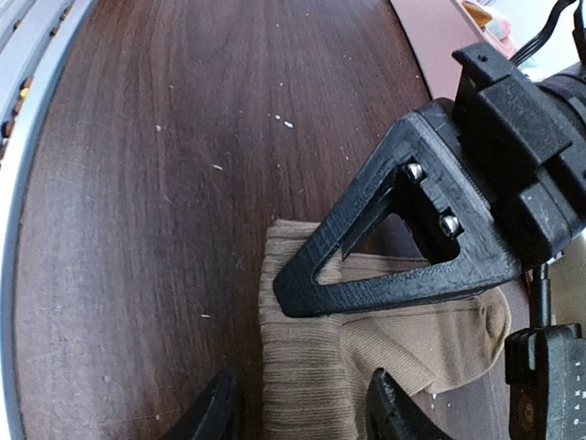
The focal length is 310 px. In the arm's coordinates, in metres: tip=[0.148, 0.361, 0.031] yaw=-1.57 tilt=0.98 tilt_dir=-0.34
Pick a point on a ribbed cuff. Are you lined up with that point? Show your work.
Ribbed cuff: at (306, 367)
Spot straight below the gripper: (299, 384)
Error right in the image ~ 0.003 m
Error up in the image ~ 0.006 m
Image right, in the arm's axes = (cos(yaw), sin(yaw)) = (cos(-1.57), sin(-1.57)) = (0.001, -1.000)
Image up, in the arm's axes = (-sin(yaw), cos(yaw)) = (1.000, 0.001)
Move = error right * image right + error up * image up = 0.003 * (0.001, -1.000) + 0.006 * (1.000, 0.001) = (0.006, -0.003) m
New position = tip + move = (0.148, 0.361) + (0.006, -0.003) = (0.154, 0.358) m
Length of the move = sqrt(0.006**2 + (-0.003)**2) = 0.007 m
Lined up (within 0.02 m)? 0.007 < 0.02, so yes
